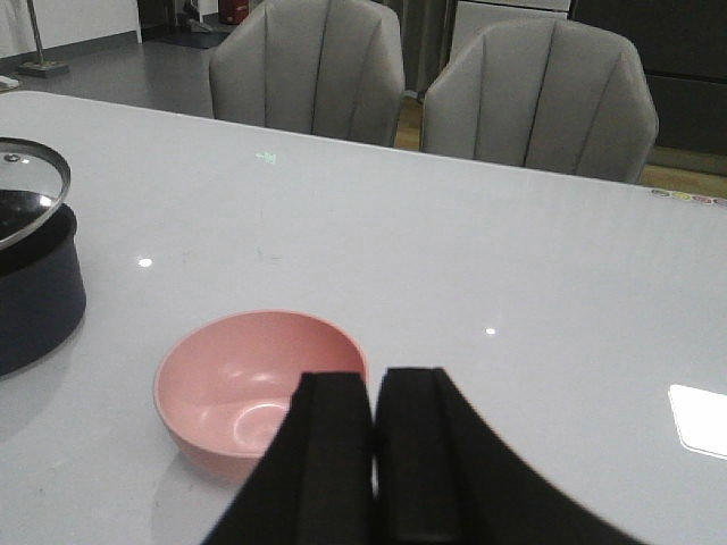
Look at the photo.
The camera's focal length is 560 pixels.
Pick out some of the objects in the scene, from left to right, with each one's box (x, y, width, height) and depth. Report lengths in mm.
- black pot: [0, 204, 86, 172], 426 mm
- pink bowl: [154, 311, 213, 170], 403 mm
- gray chair: [209, 0, 195, 145], 1415 mm
- gray chair: [421, 19, 237, 164], 1257 mm

